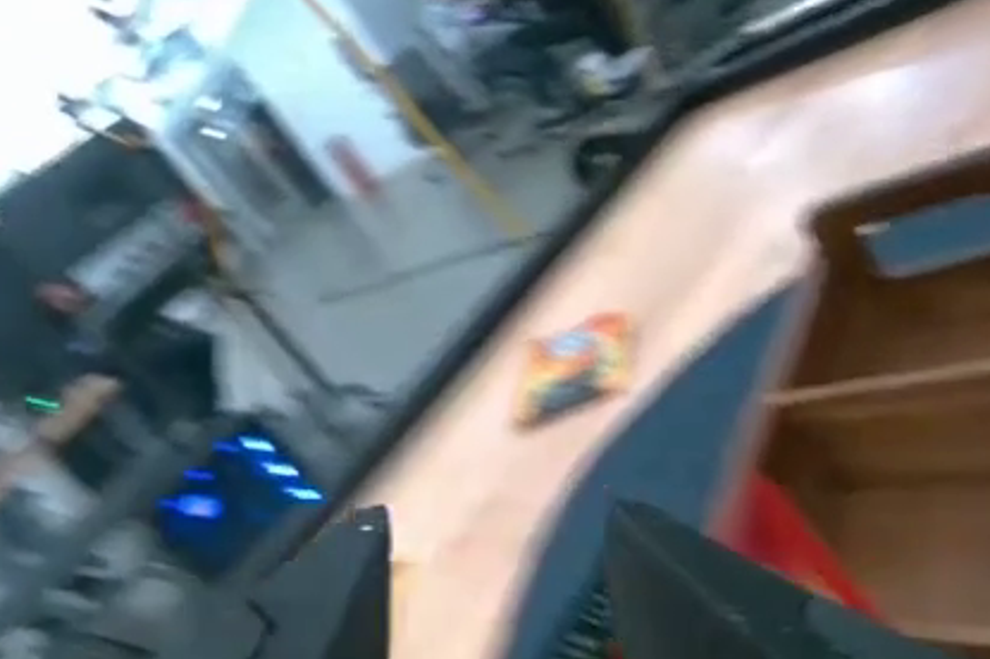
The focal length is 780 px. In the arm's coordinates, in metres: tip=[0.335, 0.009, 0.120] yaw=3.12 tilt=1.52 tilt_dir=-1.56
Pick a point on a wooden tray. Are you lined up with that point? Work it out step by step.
Wooden tray: pixel (941, 430)
Where the gripper would land if it went straight down: below the image
Offset right in the image ≈ 0.091 m
Offset up in the image ≈ 0.090 m
Image right, in the arm's axes = (cos(yaw), sin(yaw)) = (cos(3.12), sin(3.12)) = (-1.000, 0.022)
Image up, in the arm's axes = (-sin(yaw), cos(yaw)) = (-0.022, -1.000)
Move = offset right × image right + offset up × image up = 0.091 × (-1.000, 0.022) + 0.090 × (-0.022, -1.000) = (-0.093, -0.088) m
New position = tip + move = (0.335, 0.009) + (-0.093, -0.088) = (0.242, -0.079) m
Length of the move = √((-0.093)² + (-0.088)²) = 0.128 m
Lined up (within 0.02 m)? 0.128 ≥ 0.02, so no
